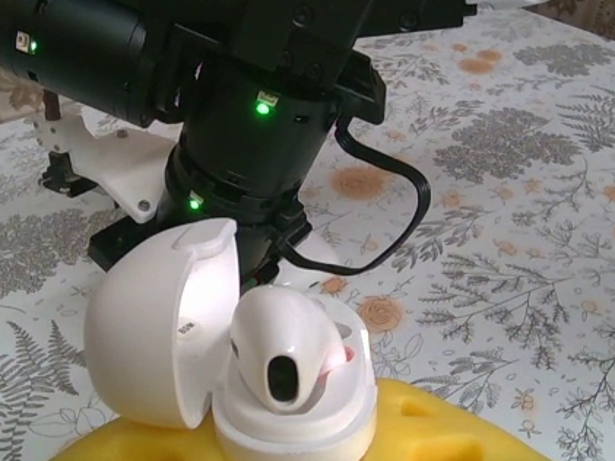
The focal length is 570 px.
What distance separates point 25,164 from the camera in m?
0.49

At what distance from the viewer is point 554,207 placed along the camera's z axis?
46.2cm

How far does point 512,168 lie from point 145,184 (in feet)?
1.13

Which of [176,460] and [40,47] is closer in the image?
[176,460]

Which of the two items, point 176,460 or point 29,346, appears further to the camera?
point 29,346

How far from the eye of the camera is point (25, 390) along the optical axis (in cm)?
31.8

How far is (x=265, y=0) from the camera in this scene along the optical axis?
0.16m

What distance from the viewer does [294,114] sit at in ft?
0.66

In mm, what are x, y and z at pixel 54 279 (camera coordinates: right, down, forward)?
(-173, 33, 384)

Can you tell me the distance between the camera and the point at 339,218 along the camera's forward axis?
0.44 metres

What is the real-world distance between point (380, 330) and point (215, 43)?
0.23 m

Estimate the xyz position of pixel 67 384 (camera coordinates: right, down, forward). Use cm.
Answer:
(-13.7, 8.8, 32.2)

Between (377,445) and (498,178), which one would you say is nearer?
(377,445)

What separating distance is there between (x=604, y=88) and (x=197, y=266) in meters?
0.67

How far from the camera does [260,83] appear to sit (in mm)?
196

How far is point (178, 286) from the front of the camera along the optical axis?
0.07 metres

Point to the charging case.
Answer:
[300,434]

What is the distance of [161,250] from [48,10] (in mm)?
157
